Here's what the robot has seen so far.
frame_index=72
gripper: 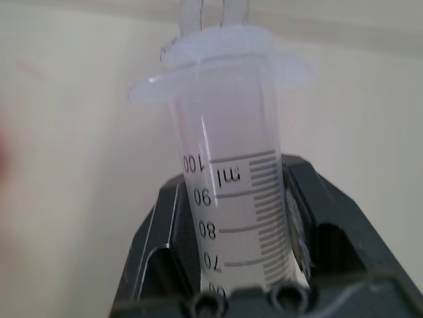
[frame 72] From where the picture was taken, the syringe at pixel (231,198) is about 2.8 inches away.
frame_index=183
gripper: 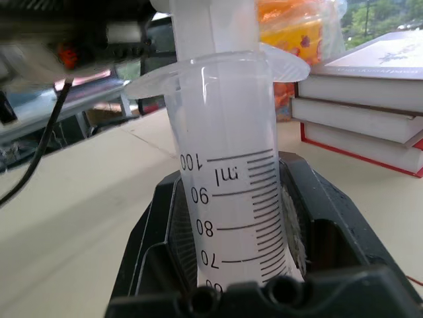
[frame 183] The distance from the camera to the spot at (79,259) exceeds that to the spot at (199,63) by 8.1 inches.
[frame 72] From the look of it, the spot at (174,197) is 2.9 inches from the camera.
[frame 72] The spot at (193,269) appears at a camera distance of 2.8 inches.
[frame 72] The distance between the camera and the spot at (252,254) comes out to 3.0 inches.
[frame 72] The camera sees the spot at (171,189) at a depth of 3.0 inches.
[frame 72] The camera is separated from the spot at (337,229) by 2.4 inches.
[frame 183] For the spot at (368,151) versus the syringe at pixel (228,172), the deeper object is the spot at (368,151).
